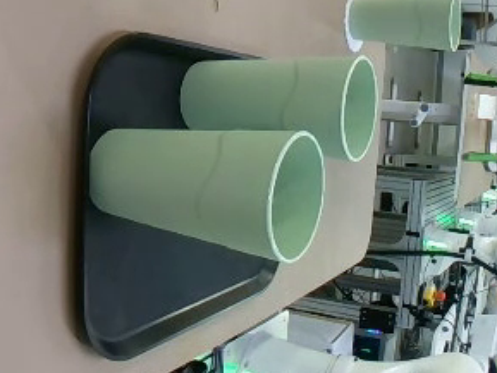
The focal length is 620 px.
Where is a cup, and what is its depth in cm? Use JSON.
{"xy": [241, 191], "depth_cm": 37.2}
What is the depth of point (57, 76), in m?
0.40
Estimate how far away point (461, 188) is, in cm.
242.9
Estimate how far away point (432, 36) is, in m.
0.86
